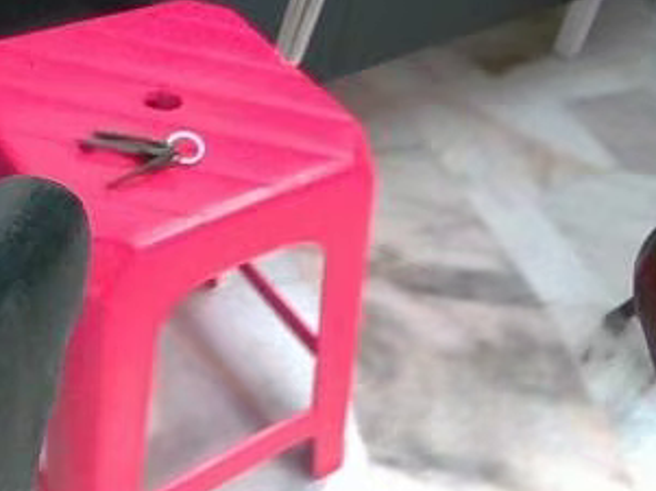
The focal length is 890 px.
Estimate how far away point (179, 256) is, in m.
0.595
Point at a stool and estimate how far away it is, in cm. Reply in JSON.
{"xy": [284, 175], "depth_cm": 64.8}
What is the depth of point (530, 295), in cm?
121.0
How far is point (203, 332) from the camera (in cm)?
107.0
